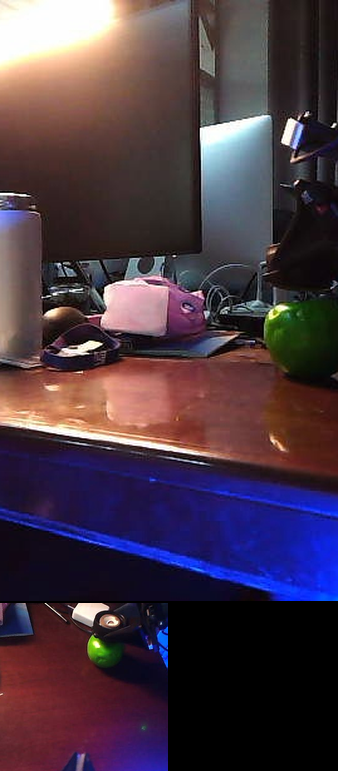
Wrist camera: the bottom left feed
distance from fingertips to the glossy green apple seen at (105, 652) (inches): 15.7
